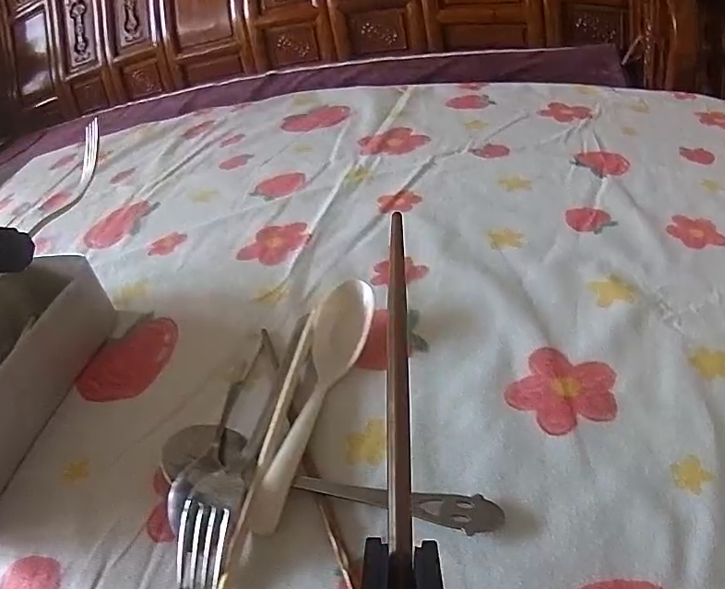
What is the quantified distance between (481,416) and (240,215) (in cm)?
29.4

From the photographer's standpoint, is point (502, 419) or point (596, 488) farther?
point (502, 419)

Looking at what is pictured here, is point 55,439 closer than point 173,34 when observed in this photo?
Yes

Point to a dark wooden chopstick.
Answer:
[397,369]

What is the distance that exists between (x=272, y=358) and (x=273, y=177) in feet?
0.827

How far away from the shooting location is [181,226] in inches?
19.10

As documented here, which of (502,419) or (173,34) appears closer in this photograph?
(502,419)

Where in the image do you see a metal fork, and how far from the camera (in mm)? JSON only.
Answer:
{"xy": [206, 535], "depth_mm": 224}

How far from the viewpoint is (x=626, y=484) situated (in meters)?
0.216

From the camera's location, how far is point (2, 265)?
21.8cm

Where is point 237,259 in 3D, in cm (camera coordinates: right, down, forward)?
(-9.2, -2.8, 41.7)

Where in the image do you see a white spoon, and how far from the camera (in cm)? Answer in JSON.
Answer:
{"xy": [326, 359], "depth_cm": 30.4}

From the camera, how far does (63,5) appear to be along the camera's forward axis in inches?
57.32

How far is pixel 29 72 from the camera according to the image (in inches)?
63.25

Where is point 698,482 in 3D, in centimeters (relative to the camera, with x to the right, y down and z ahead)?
(14.7, 7.6, 20.7)

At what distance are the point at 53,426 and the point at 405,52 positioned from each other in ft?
3.856

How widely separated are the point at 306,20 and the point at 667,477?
4.384 ft

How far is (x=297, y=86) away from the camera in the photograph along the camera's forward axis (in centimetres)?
116.1

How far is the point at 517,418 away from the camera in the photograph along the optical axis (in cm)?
25.6

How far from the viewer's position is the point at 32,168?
2.742 feet
